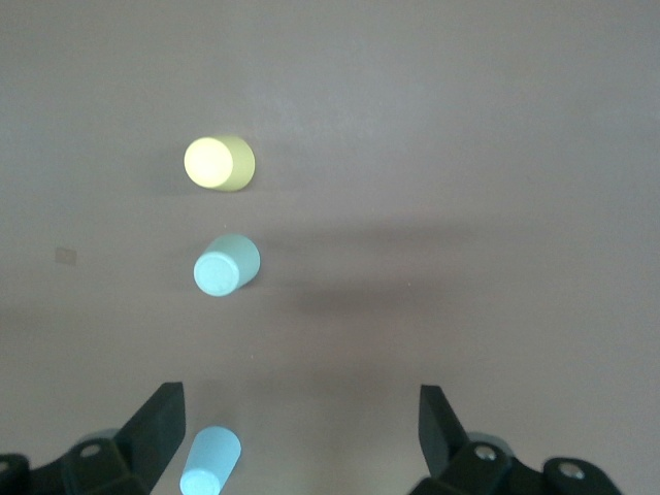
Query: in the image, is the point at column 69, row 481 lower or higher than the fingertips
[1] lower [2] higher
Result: [1]
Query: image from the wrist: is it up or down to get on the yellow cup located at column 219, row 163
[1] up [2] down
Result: [1]
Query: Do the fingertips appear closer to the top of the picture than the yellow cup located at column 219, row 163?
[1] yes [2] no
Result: [2]
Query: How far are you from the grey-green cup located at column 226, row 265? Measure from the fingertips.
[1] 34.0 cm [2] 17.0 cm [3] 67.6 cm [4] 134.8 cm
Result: [1]
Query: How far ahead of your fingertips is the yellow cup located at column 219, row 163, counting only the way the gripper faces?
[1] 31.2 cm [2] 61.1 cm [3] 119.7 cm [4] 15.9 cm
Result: [1]
